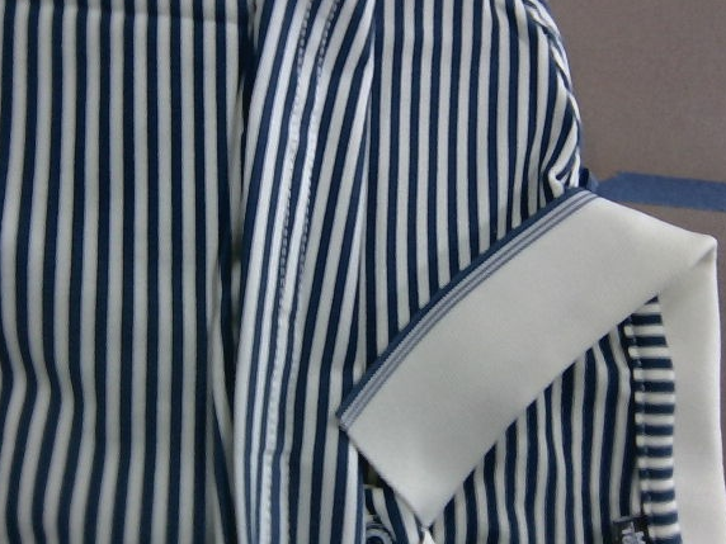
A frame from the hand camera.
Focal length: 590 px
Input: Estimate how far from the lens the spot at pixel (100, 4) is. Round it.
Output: 16 cm
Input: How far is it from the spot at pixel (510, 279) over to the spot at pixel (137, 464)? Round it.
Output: 11 cm
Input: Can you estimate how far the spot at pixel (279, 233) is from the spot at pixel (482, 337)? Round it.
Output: 6 cm
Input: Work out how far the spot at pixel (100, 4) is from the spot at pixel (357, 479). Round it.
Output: 15 cm
